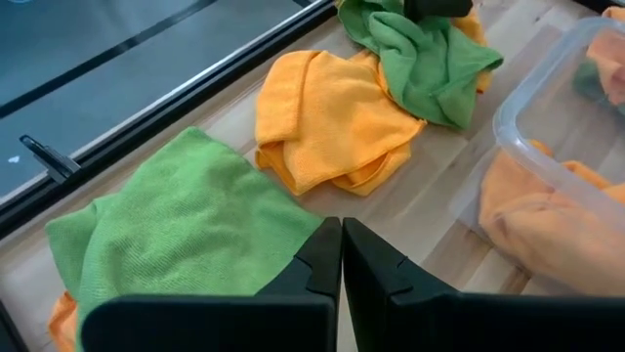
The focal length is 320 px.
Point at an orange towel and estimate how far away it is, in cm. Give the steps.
Location: (335, 131)
Edge pixels: (256, 121), (424, 124)
Size in the image = sqrt((424 - 256)**2 + (124 - 121)**2) = 168 px
Physical size ~ 19.1 cm
Depth = focal length * physical size / size in the image = 320 * 19.1 / 168 = 36.4 cm
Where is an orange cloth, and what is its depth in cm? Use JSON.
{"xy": [550, 233], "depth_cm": 26.9}
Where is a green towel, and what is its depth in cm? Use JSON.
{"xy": [433, 59], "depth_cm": 39.0}
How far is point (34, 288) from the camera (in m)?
0.30
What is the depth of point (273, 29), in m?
0.46
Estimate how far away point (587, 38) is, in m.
0.27
